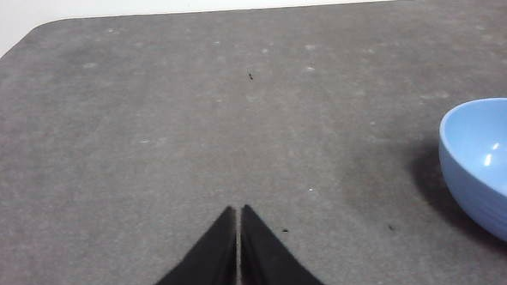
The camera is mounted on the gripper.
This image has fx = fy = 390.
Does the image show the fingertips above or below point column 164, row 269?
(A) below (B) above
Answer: B
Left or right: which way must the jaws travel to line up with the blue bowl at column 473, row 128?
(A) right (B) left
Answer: A
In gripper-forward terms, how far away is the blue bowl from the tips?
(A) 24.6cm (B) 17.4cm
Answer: B
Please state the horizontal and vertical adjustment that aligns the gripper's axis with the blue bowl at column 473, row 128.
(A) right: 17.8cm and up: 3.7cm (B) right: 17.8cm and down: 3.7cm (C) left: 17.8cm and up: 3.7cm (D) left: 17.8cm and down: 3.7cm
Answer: B
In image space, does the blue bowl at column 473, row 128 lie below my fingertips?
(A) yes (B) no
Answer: B
